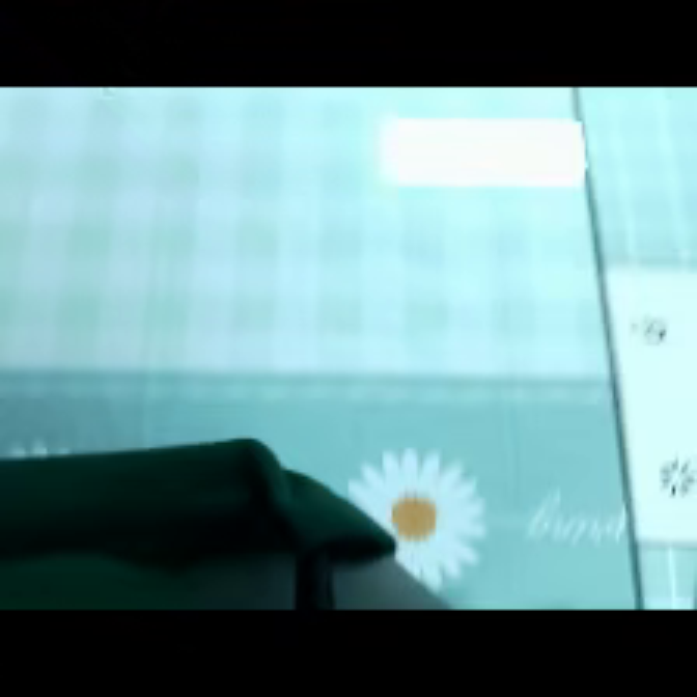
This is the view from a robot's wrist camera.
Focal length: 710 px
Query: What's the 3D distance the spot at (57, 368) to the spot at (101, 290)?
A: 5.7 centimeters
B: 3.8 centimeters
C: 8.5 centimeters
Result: C
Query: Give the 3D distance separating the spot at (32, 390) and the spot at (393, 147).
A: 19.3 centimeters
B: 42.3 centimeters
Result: B
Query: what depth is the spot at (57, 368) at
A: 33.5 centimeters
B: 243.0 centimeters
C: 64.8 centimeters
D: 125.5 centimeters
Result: C
